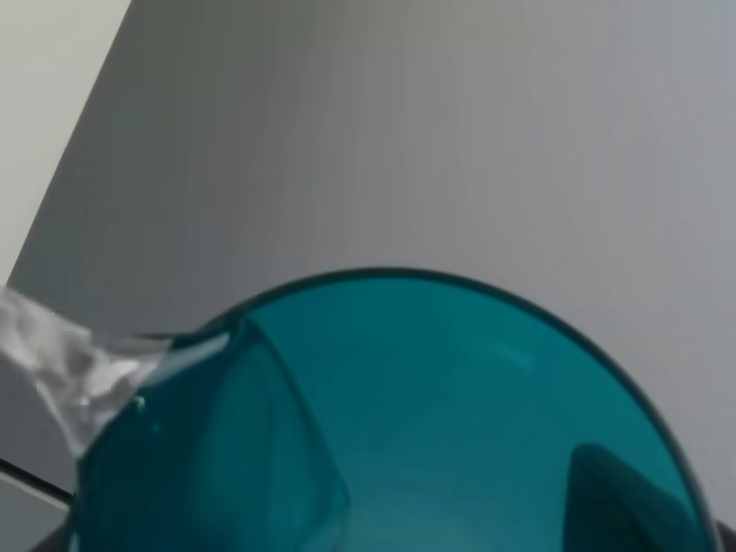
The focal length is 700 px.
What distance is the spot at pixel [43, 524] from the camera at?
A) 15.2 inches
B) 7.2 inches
A

